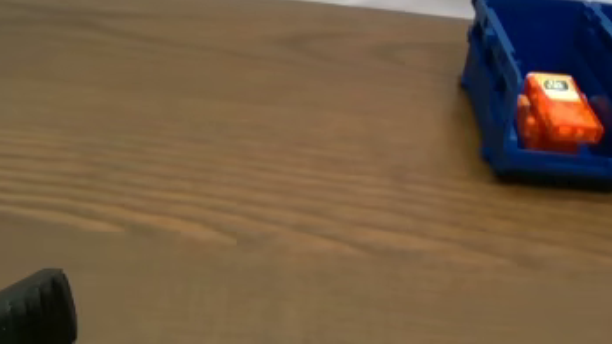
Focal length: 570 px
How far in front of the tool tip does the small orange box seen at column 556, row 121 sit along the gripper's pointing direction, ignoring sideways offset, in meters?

0.276 meters.

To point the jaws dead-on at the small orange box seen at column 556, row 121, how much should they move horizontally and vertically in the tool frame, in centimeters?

13.2 centimeters to the right / 11.2 centimeters down.

